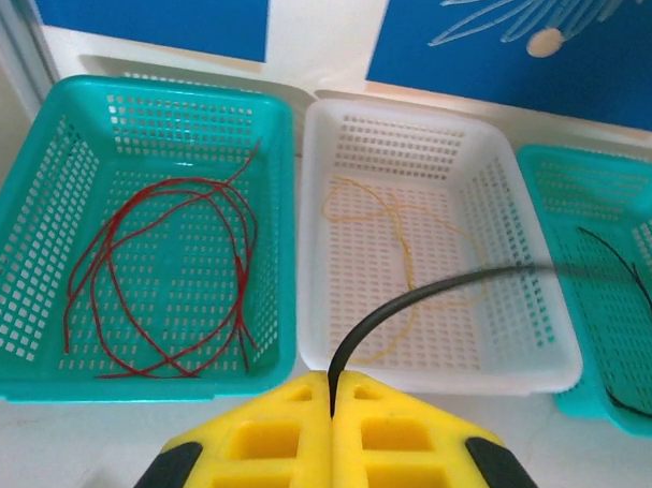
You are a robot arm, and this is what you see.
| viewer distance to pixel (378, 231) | 54.7 cm |
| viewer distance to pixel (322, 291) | 48.6 cm |
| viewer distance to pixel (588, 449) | 44.6 cm |
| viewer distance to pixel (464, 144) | 56.3 cm |
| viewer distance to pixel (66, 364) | 39.8 cm |
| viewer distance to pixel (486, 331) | 48.8 cm |
